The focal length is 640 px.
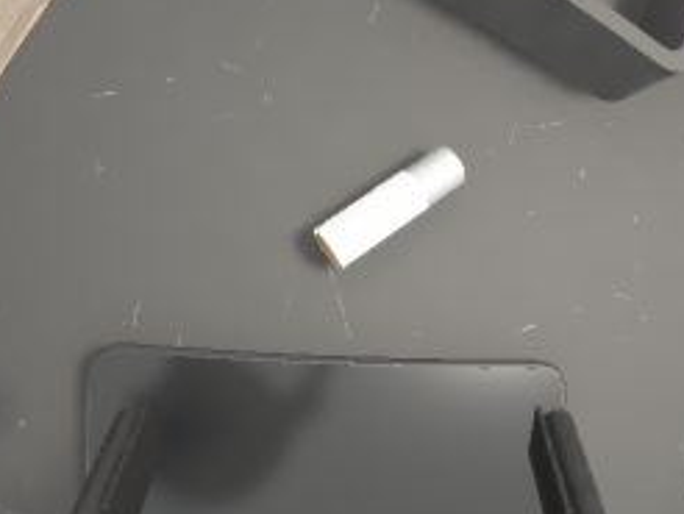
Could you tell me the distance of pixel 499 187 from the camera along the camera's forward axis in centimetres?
21.5

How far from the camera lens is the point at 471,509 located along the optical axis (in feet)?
0.647

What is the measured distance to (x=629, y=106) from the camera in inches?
9.01

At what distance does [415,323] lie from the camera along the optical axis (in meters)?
0.206

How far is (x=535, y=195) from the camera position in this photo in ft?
0.714

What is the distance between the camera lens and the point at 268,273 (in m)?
0.197

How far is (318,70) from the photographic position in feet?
0.671

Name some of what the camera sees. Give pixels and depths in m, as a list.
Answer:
- battery (390,206): 0.192 m
- phone (326,465): 0.189 m
